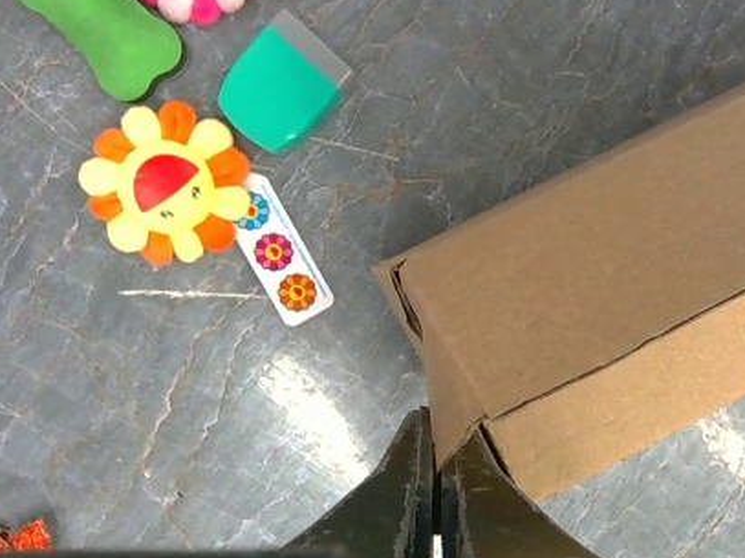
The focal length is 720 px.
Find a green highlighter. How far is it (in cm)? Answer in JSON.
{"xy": [284, 83], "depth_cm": 30.8}
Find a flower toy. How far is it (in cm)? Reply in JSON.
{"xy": [167, 172], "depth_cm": 30.7}
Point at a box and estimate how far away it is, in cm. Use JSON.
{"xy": [610, 306], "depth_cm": 14.6}
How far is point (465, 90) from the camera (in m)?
0.335
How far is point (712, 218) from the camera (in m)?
0.155
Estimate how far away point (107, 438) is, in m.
0.338
